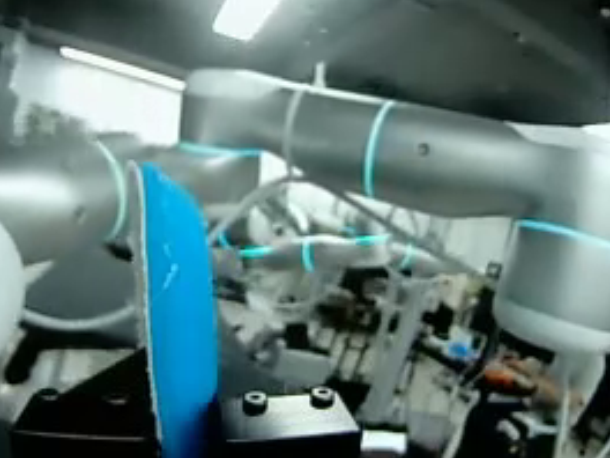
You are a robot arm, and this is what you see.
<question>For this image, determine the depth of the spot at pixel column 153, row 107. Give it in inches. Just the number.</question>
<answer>199.7</answer>
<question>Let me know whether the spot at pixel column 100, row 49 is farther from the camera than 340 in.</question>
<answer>no</answer>
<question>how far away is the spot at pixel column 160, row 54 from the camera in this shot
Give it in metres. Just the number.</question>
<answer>4.565</answer>
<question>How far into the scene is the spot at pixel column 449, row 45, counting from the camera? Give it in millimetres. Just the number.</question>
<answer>3659</answer>
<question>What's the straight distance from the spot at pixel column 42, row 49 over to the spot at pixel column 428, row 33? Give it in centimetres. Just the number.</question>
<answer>388.4</answer>
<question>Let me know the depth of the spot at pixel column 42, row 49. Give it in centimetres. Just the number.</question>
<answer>439.0</answer>
